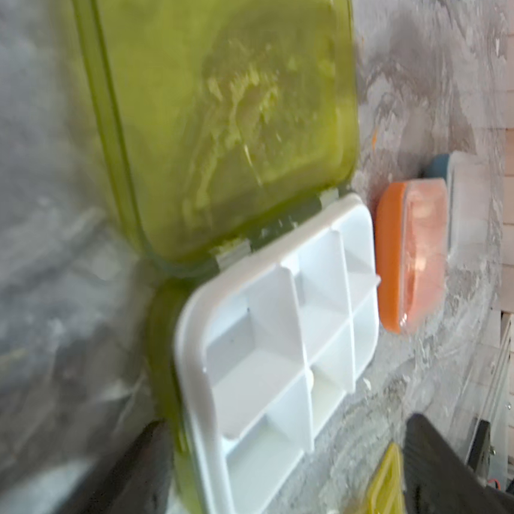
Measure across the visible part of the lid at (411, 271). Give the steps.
Real size ≈ 6.8 cm
Edge pixels: (411, 180), (411, 329)
Size in the image = 329 - 180 = 149 px
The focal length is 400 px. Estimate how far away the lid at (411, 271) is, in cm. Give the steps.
Depth = focal length * real size / size in the image = 400 * 6.8 / 149 = 18.3 cm
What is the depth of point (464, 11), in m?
0.31
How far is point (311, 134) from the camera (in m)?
0.14
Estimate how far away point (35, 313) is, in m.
0.07
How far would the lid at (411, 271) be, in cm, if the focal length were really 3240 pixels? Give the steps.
Depth = focal length * real size / size in the image = 3240 * 6.8 / 149 = 147.9 cm
